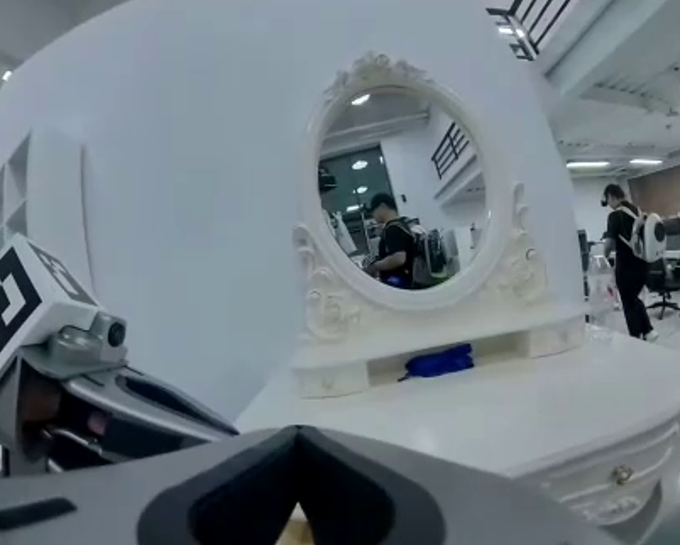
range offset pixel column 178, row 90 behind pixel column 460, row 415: 0.333 metres
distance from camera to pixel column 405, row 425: 0.389 metres
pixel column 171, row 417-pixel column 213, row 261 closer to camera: Pixel column 171, row 417
